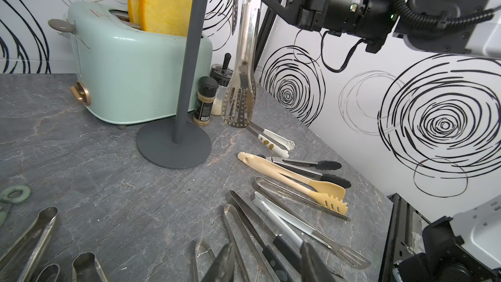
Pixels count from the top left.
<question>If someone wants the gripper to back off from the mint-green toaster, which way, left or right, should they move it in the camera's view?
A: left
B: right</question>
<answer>B</answer>
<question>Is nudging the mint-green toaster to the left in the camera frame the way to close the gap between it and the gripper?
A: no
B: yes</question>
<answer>A</answer>
